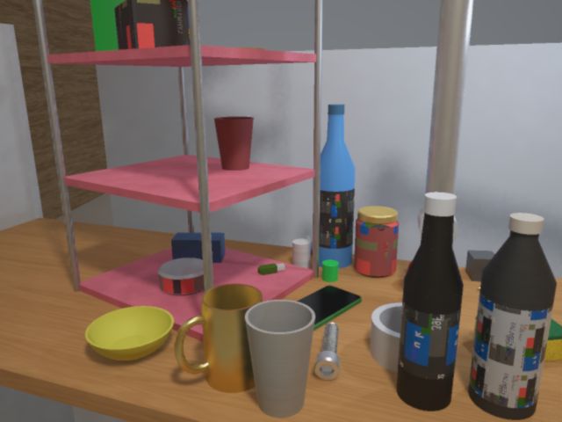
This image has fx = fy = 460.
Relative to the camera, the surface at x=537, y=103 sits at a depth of 1.03 meters.
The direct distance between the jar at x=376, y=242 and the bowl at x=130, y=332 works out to 0.43 meters.
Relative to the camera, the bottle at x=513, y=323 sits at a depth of 0.46 meters.
